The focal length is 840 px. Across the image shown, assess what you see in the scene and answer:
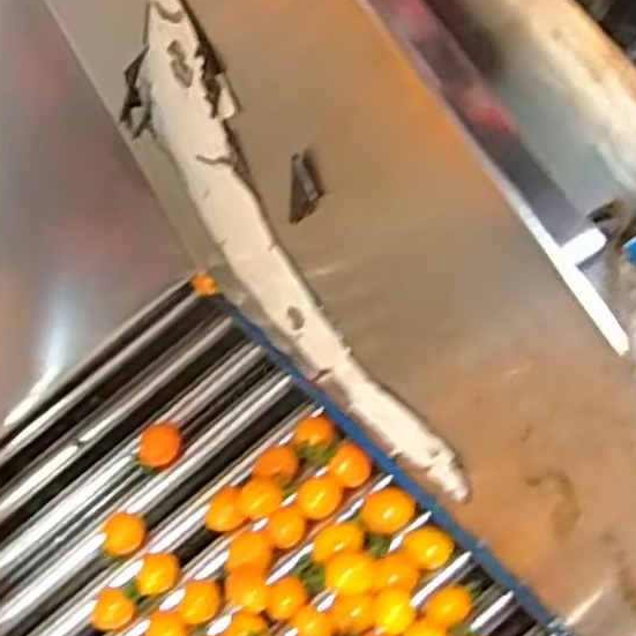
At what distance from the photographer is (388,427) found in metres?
0.472

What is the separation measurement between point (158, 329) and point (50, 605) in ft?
0.663

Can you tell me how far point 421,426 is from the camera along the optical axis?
45.0 centimetres

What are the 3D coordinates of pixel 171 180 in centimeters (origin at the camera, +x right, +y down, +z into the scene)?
(-9.1, -8.3, 51.9)

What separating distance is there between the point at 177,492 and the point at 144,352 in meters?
0.107

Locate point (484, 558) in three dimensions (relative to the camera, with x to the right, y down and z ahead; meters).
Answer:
(0.094, 0.139, 0.488)

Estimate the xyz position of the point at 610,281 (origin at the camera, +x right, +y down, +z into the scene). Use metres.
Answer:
(0.111, -0.012, 0.353)

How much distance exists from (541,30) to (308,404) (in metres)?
0.246

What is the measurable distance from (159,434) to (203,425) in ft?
0.108

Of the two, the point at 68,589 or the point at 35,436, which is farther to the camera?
the point at 35,436

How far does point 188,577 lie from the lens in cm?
49.1

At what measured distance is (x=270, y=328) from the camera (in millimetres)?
546

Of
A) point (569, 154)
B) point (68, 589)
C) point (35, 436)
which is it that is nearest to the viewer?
point (569, 154)

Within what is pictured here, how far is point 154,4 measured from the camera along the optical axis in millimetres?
458

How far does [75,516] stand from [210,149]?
0.245 meters

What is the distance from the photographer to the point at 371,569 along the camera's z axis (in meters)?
0.471

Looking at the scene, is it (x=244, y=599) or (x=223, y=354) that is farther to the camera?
(x=223, y=354)

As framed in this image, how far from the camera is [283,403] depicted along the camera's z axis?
54.6cm

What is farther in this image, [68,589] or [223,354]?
[223,354]

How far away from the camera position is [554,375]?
37.1 cm

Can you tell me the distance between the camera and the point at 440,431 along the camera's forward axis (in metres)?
0.437

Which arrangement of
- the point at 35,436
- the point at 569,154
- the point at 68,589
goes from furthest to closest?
the point at 35,436
the point at 68,589
the point at 569,154

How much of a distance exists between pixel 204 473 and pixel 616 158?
28.7cm
